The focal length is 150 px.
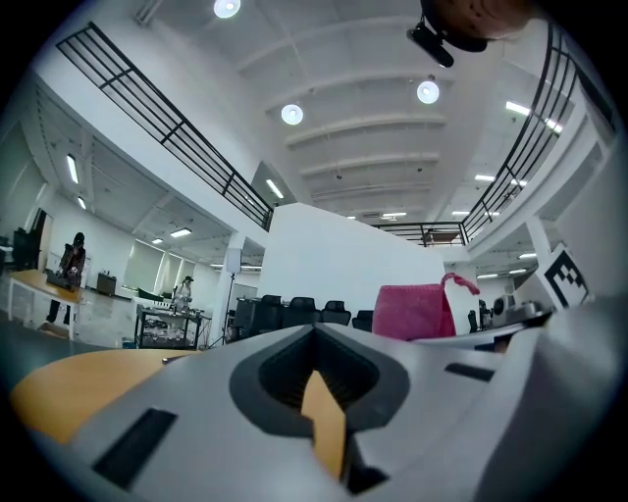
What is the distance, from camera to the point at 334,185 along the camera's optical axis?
5743 millimetres

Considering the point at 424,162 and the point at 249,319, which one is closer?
the point at 249,319

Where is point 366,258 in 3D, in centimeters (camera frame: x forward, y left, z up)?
(275.2, -100.4, -14.2)

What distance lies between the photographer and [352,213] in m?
6.34

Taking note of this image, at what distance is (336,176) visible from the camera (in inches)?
209.03

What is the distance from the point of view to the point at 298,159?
190.68 inches

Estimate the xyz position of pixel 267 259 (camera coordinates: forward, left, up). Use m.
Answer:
(3.583, 1.168, -0.209)

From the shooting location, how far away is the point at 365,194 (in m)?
5.73

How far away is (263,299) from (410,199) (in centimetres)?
649.6

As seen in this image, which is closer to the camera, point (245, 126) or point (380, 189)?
point (245, 126)

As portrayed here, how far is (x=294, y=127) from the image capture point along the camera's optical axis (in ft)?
12.10

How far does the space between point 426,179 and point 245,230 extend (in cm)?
633.1

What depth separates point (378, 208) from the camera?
615.4 centimetres

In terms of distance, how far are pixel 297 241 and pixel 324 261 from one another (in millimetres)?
834

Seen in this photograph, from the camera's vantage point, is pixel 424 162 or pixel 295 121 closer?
pixel 295 121

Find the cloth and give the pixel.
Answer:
(416, 312)

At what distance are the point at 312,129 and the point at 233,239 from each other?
12.680ft

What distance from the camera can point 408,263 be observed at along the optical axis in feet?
8.09
